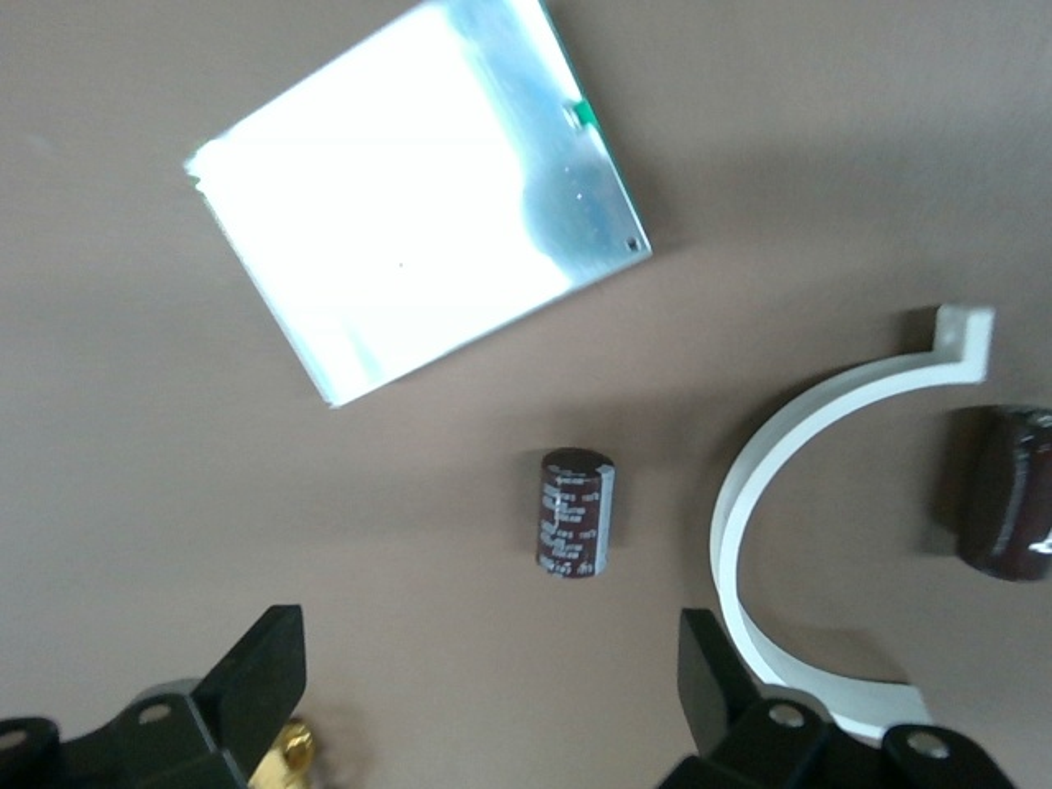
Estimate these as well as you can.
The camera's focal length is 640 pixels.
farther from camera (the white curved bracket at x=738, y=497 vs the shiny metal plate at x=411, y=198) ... white curved bracket
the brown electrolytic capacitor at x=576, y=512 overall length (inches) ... 2.1
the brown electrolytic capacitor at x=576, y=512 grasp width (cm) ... 2.8
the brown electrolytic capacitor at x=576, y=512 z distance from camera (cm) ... 25.0
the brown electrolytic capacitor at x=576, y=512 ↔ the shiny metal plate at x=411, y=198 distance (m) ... 0.131
